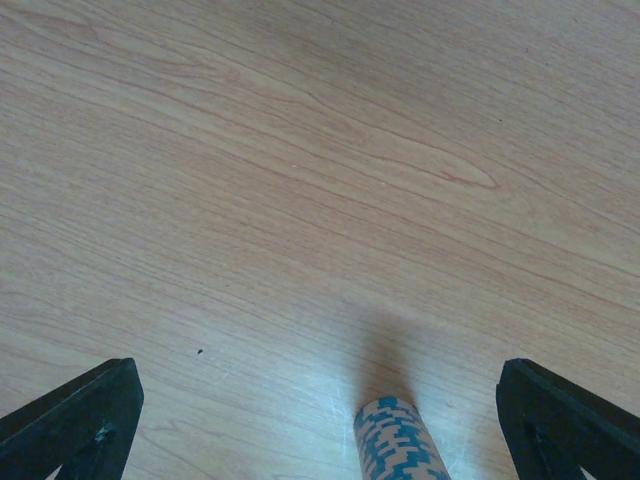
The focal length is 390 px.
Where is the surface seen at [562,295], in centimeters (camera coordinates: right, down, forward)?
(13.6, 2.9, 21.3)

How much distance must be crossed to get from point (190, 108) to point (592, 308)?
24.3 centimetres

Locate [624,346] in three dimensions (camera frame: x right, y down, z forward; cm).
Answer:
(17.3, 5.9, 21.7)

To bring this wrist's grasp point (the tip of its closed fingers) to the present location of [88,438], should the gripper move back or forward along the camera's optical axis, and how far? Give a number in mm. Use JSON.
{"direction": "back", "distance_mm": 20}

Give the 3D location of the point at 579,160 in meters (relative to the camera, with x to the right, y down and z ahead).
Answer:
(0.138, -0.043, 0.203)

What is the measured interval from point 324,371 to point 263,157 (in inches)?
4.81

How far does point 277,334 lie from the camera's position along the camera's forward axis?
0.217 metres

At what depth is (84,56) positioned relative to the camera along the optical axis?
0.198 meters

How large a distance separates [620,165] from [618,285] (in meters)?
0.065

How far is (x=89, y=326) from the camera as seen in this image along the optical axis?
216 millimetres

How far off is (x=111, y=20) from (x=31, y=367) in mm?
194

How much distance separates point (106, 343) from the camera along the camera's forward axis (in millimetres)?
218

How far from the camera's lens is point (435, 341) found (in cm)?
21.7

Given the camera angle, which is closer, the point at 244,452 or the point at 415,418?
the point at 415,418

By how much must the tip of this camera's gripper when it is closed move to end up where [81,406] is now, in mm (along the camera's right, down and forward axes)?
(-45, -4, -23)

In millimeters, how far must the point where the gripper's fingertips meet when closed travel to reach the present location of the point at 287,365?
130

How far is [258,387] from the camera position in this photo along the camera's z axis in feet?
0.724

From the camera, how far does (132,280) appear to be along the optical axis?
21.3cm

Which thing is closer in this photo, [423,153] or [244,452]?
[423,153]

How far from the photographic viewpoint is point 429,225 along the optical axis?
0.209m

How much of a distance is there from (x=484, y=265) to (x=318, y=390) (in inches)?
4.54

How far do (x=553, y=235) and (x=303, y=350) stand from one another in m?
0.150

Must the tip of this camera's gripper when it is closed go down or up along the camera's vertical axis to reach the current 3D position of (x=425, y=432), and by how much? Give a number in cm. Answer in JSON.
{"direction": "down", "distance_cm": 6.2}

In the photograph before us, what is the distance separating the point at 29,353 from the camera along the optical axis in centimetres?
21.8
